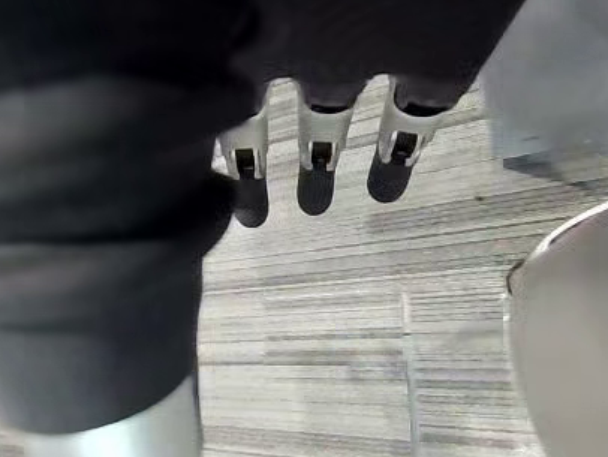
Between point <357, 206> and point <393, 129>, the one that lies farther from the camera is point <357, 206>.
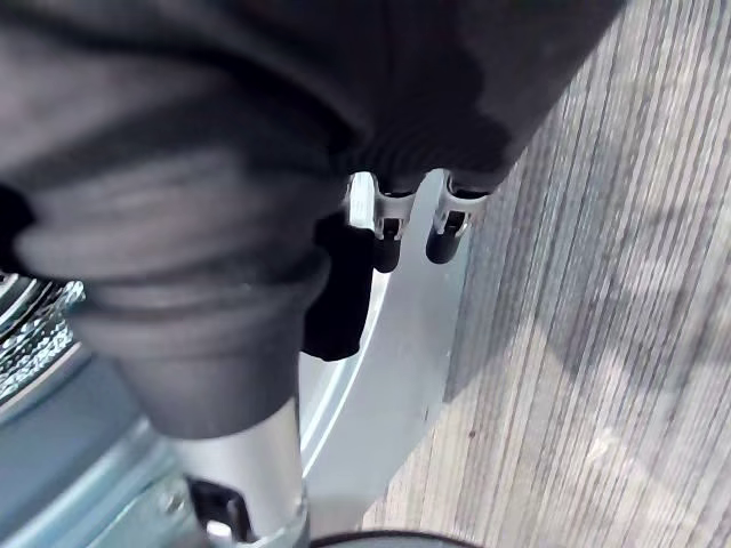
Between point <621, 276> and point <348, 488>, the one that lies farther from the camera is point <621, 276>.
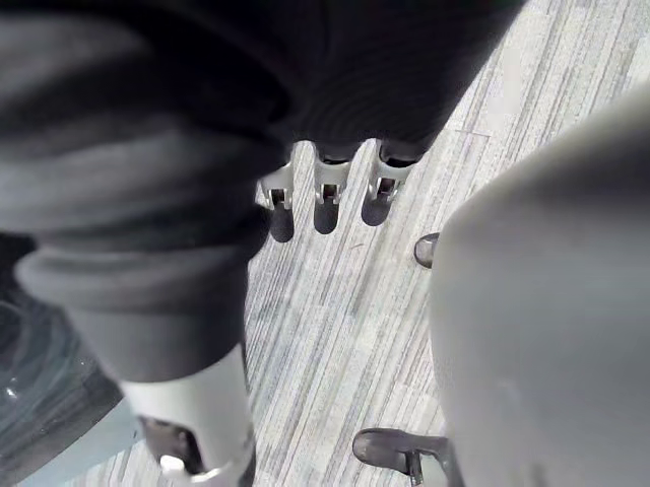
Between point <636, 462> and point <371, 93>, the one that lies farther from the camera is point <636, 462>.
